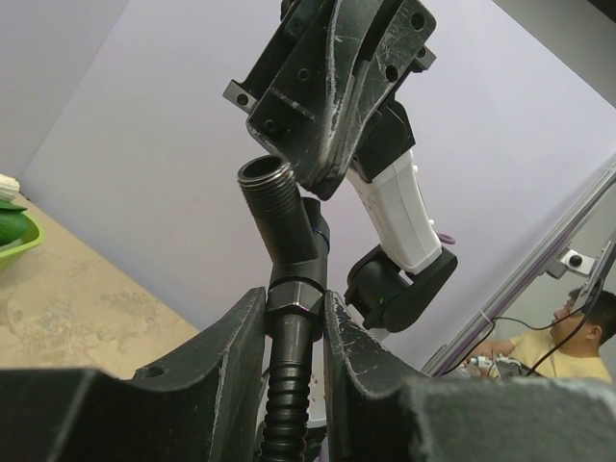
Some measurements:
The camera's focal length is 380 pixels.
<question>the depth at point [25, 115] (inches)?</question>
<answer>About 30.1 inches from the camera.</answer>
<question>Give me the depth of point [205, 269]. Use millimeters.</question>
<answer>Roughly 871 millimeters.</answer>
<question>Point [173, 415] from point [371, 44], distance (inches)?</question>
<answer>About 7.0 inches.</answer>
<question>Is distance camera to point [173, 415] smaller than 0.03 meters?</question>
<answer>Nope.</answer>
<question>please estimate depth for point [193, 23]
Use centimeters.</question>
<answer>Roughly 79.3 centimeters.</answer>
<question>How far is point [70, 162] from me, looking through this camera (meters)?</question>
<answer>Maybe 0.860 meters.</answer>
